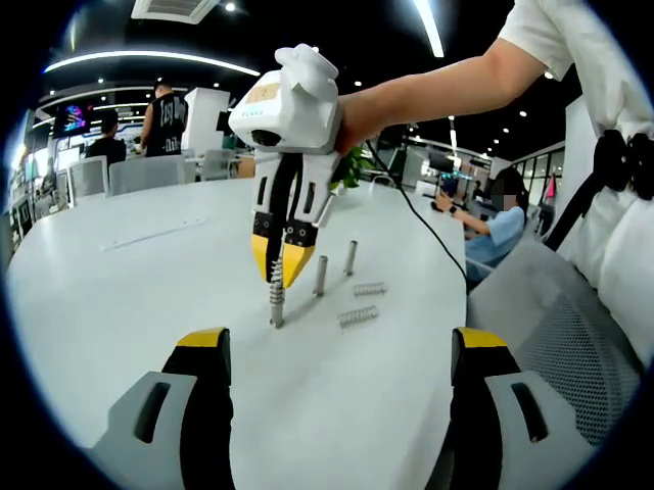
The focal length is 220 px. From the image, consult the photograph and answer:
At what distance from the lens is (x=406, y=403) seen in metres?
0.151

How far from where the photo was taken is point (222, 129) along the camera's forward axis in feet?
10.245

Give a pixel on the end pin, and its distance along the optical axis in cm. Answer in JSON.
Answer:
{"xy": [277, 313], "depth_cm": 21.9}

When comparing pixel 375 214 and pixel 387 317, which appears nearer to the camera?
pixel 387 317

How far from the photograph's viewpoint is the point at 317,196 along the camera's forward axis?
0.566 feet

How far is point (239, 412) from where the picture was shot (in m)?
0.120

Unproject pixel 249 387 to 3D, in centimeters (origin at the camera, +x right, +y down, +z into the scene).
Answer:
(-7.6, 13.0, 14.7)

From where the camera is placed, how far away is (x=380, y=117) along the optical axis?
183 millimetres

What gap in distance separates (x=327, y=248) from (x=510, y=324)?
0.365 meters

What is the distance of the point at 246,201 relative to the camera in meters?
0.700

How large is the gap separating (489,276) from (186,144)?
6.173 m

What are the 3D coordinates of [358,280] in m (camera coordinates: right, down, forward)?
(0.037, 0.066, 0.354)

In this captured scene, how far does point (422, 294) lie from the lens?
1.106ft

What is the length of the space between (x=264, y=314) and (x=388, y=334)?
0.154 m

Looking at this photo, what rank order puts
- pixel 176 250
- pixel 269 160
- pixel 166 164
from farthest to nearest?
pixel 166 164 > pixel 176 250 > pixel 269 160

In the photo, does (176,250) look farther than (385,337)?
Yes

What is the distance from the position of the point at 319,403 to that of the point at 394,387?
7.5 cm

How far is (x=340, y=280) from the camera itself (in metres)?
0.345
